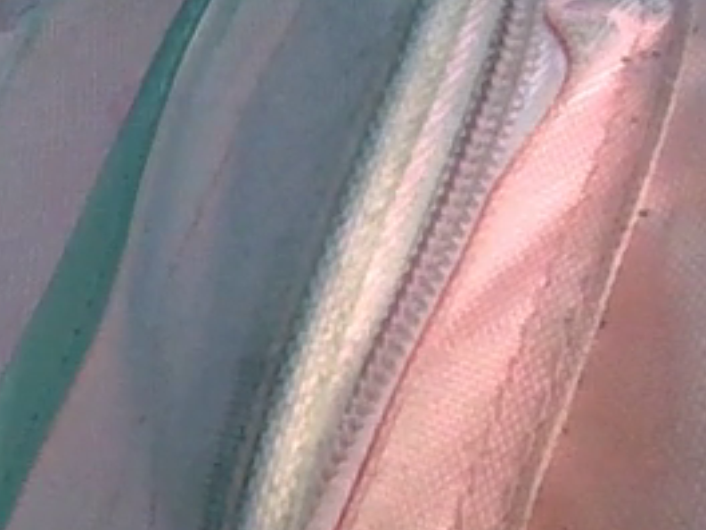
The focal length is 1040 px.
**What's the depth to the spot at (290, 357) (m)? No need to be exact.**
0.09

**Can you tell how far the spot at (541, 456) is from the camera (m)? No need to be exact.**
0.11

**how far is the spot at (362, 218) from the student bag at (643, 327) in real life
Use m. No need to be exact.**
0.04

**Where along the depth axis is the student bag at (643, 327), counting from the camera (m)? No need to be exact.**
0.11

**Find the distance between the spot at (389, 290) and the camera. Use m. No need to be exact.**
0.09

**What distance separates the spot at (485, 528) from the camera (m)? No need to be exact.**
0.11

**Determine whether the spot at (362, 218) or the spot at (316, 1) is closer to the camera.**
spot at (362, 218)

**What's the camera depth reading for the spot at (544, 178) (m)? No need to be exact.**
0.12

